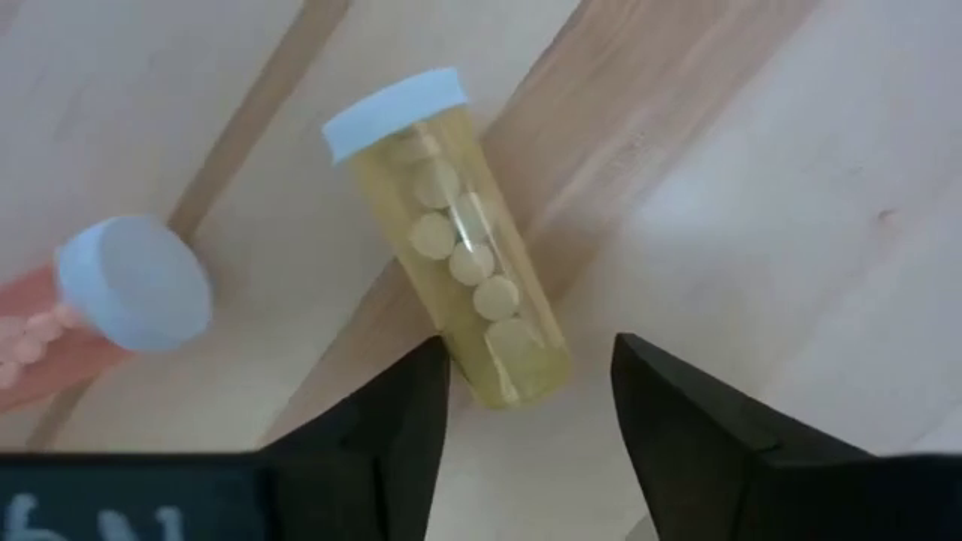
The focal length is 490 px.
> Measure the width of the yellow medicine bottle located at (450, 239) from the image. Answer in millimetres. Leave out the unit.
22
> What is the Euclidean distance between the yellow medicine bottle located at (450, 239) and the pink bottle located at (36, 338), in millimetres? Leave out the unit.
91
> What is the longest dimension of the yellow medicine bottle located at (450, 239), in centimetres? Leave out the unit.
6.2
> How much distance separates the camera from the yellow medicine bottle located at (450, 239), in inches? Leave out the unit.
3.4
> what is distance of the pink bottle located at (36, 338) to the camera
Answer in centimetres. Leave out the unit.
10.1
